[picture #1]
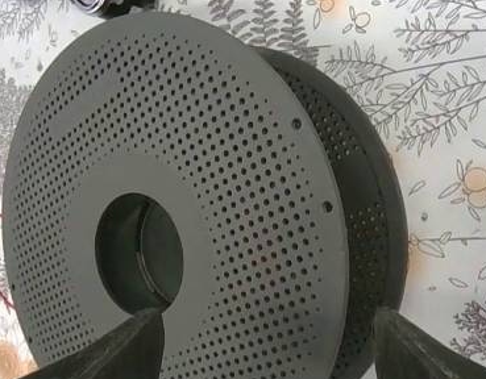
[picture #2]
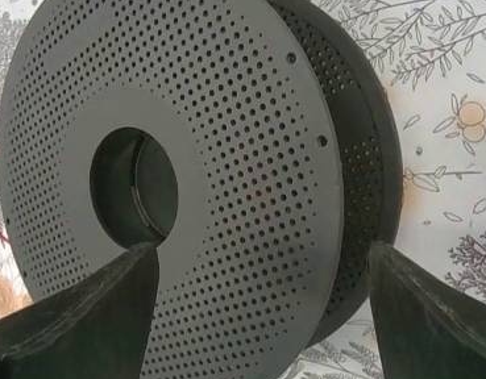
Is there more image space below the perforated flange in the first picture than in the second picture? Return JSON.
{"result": "no"}
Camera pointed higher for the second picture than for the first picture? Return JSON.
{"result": "no"}
